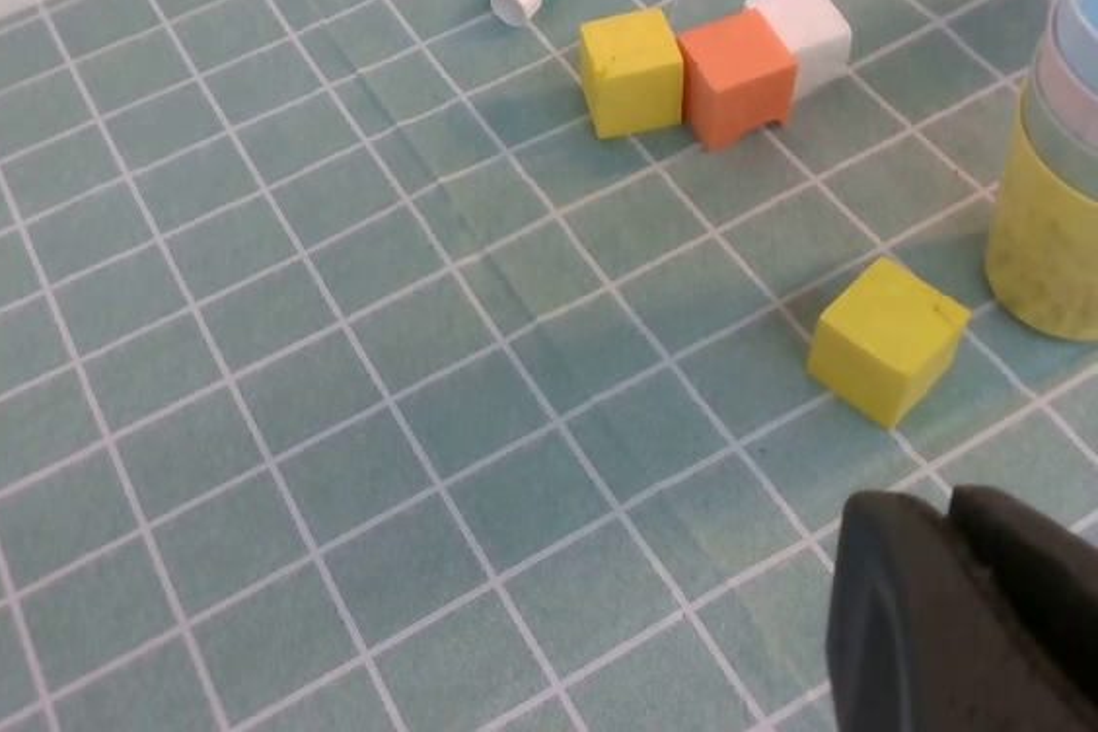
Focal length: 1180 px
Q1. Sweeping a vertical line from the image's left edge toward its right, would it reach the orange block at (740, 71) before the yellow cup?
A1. yes

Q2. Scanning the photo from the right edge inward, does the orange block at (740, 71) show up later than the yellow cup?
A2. yes

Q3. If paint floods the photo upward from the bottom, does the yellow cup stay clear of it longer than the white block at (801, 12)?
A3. no

